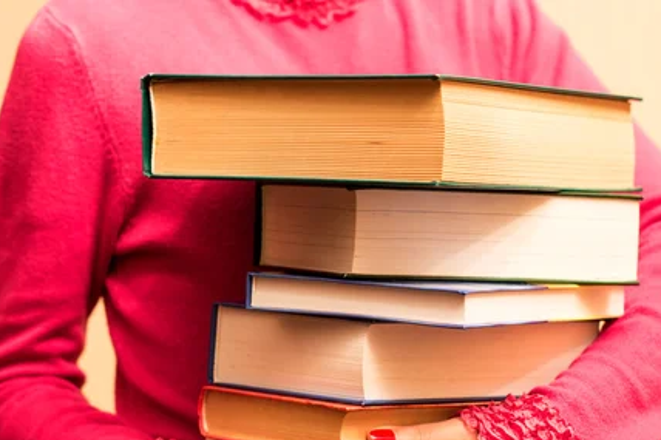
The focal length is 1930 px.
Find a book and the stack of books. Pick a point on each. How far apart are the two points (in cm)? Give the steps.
Book: pixel (388, 130), depth ≈ 128.0 cm
Stack of books: pixel (397, 270), depth ≈ 135.0 cm
Offset across the image ≈ 9.2 cm
Depth offset = 135.0 - 128.0 = 7.0 cm
Total distance = sqrt(offset across the image^2 + depth offset^2) = sqrt(9.2^2 + 7.0^2) = 11.6 cm
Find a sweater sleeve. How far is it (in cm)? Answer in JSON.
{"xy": [53, 311], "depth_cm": 154.0}
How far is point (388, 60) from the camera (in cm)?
159.2
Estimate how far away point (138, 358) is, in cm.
157.6
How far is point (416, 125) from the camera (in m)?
1.270
